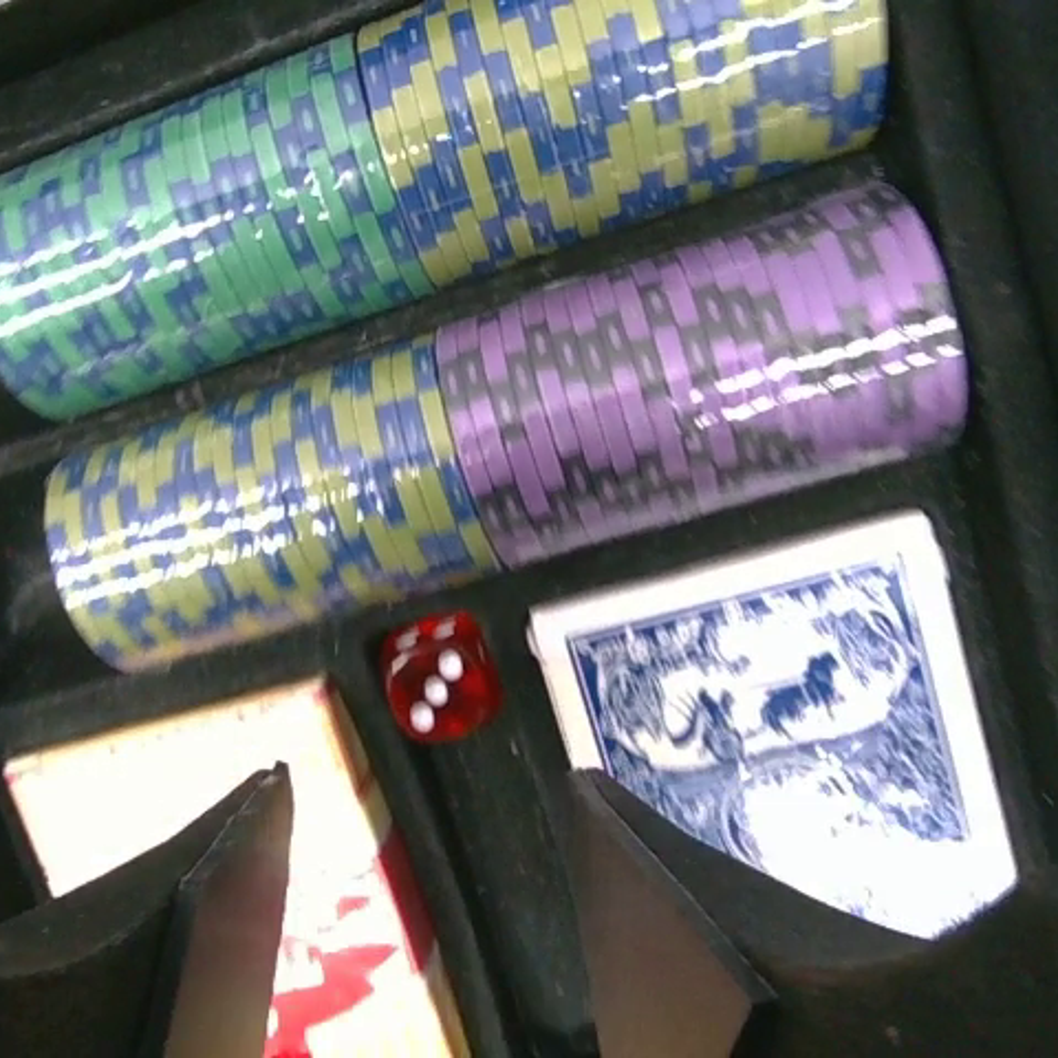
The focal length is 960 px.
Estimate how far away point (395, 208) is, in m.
0.133
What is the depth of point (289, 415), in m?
0.144
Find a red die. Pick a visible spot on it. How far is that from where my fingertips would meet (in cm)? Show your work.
Where the fingertips would meet: pixel (429, 777), depth ≈ 14.6 cm
Red die: pixel (437, 660), depth ≈ 16.5 cm
Ahead = object depth − fingertip depth = 16.5 − 14.6 = 1.9 cm
Right of the fingertips ≈ 0.1 cm
Down from the fingertips ≈ -1.6 cm
Straight-line distance = √(ahead² + right² + down²) = √(1.9² + 0.1² + (-1.6)²) = 2.5 cm
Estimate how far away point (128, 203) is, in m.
0.137
